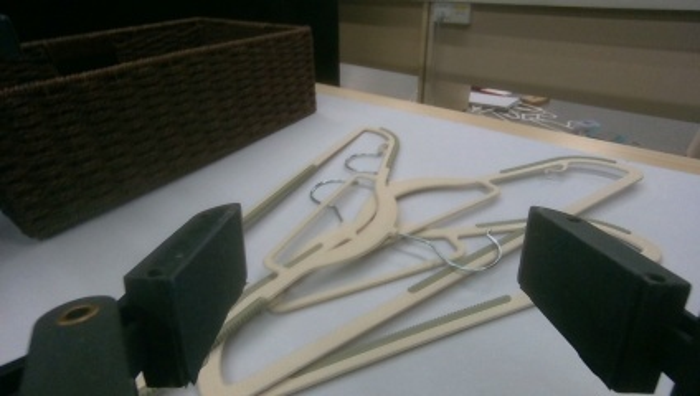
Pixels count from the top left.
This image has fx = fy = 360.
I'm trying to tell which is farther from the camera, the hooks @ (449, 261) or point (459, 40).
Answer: Point (459, 40) lies farther out.
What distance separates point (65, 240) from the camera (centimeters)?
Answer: 31.4 centimeters.
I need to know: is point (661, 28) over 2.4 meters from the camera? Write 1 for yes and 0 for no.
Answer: 0
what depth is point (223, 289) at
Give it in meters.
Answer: 0.084 meters or so.
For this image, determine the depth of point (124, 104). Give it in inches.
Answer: Depth: 12.9 inches.
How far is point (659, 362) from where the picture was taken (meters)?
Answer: Somewhere near 0.064 meters.
